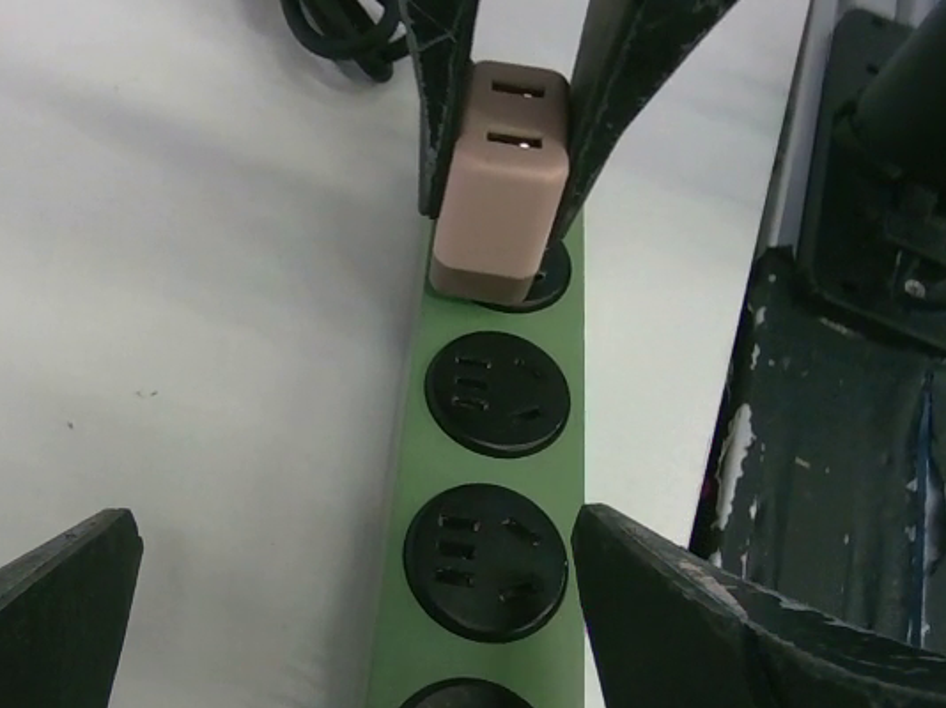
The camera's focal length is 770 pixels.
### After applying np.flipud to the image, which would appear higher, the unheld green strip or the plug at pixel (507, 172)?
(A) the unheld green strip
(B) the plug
(A) the unheld green strip

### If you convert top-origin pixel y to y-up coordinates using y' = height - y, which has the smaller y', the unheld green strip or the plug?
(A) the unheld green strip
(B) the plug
(A) the unheld green strip

